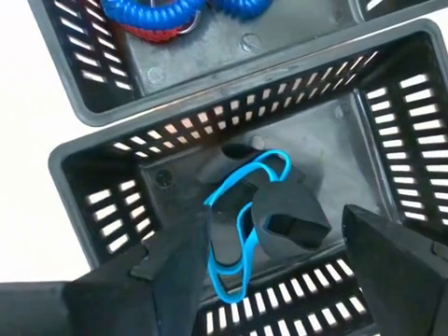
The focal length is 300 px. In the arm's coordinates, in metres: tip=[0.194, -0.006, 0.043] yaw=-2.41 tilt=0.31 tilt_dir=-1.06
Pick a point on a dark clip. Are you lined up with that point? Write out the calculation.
Dark clip: pixel (287, 219)
Spot straight below the gripper: (270, 202)
Gap right in the picture ≈ 0.009 m
Gap up in the picture ≈ -0.009 m
Picture right, in the arm's axes = (cos(yaw), sin(yaw)) = (cos(-2.41), sin(-2.41)) = (-0.744, -0.668)
Picture up, in the arm's axes = (-sin(yaw), cos(yaw)) = (0.668, -0.744)
Move = gap right × picture right + gap up × picture up = 0.009 × (-0.744, -0.668) + (-0.009) × (0.668, -0.744) = (-0.013, 0.001) m
Goal = tip + move = (0.194, -0.006) + (-0.013, 0.001) = (0.181, -0.005) m
Length of the move = √((-0.013)² + 0.001²) = 0.013 m
Lined up (within 0.02 m)? 0.013 < 0.02, so yes
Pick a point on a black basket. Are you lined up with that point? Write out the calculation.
Black basket: pixel (441, 177)
Spot straight below the gripper: (270, 202)
Gap right in the picture ≈ 0.078 m
Gap up in the picture ≈ 0.012 m
Picture right, in the arm's axes = (cos(yaw), sin(yaw)) = (cos(-2.41), sin(-2.41)) = (-0.744, -0.668)
Picture up, in the arm's axes = (-sin(yaw), cos(yaw)) = (0.668, -0.744)
Move = gap right × picture right + gap up × picture up = 0.078 × (-0.744, -0.668) + 0.012 × (0.668, -0.744) = (-0.050, -0.061) m
Goal = tip + move = (0.194, -0.006) + (-0.050, -0.061) = (0.144, -0.067) m
Length of the move = √((-0.050)² + (-0.061)²) = 0.079 m
Lined up (within 0.02 m)? 0.079 ≥ 0.02, so no
